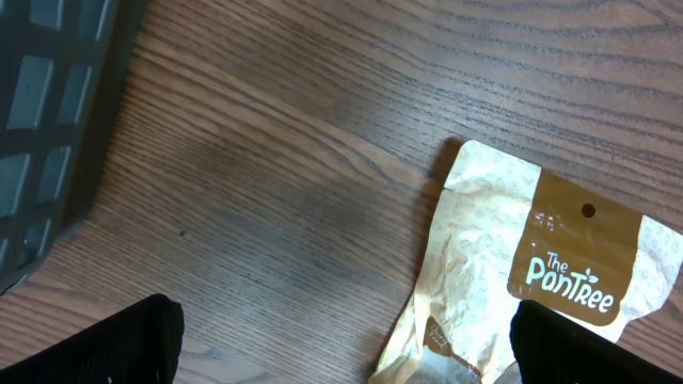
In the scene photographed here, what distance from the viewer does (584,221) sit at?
0.597 feet

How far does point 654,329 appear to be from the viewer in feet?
0.70

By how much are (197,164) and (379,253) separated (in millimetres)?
118

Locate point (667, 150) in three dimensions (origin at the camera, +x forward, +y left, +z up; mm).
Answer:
(191, -180, 24)

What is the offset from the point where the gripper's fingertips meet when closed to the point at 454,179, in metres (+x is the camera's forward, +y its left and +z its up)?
(0.081, -0.057, 0.041)

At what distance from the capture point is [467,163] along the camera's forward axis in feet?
0.58

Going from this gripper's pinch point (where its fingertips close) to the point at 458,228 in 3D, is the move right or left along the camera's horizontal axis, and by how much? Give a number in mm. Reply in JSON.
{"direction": "right", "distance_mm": 59}

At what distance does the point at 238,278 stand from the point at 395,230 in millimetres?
101

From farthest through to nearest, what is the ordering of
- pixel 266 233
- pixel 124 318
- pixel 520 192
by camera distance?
pixel 266 233
pixel 520 192
pixel 124 318

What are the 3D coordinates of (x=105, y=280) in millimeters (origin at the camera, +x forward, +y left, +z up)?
(217, 151, -55)

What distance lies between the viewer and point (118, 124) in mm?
197

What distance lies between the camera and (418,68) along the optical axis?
0.19 metres

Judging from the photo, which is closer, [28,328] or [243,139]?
[243,139]

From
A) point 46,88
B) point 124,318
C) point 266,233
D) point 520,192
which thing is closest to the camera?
point 124,318

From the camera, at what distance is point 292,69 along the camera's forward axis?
188 millimetres

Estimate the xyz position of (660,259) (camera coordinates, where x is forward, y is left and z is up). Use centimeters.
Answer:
(19.8, -18.3, -3.8)

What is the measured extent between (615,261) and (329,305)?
0.16m

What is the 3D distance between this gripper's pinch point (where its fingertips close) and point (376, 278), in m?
0.12

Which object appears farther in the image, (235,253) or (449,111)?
(235,253)

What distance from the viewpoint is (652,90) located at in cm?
18.5

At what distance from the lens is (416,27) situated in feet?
0.60

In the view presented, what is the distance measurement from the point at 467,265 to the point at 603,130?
109 mm

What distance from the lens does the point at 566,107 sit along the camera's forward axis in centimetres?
18.8

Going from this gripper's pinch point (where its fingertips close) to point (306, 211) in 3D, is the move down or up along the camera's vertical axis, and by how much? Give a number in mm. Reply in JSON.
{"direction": "up", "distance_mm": 23}

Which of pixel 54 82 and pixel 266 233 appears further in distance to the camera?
pixel 266 233

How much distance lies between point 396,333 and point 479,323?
0.06 m

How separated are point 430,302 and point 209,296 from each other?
0.445ft
